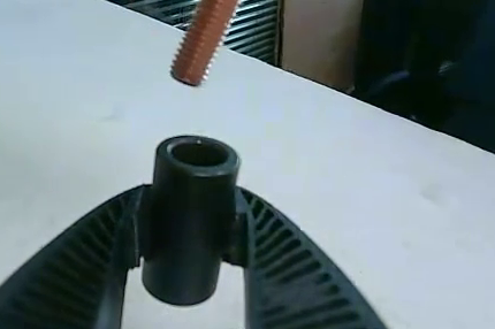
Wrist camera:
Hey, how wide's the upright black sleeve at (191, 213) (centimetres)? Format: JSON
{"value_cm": 2.3}

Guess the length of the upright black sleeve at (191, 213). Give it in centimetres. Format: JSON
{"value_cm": 4.2}

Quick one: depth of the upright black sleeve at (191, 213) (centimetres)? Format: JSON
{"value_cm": 11.9}

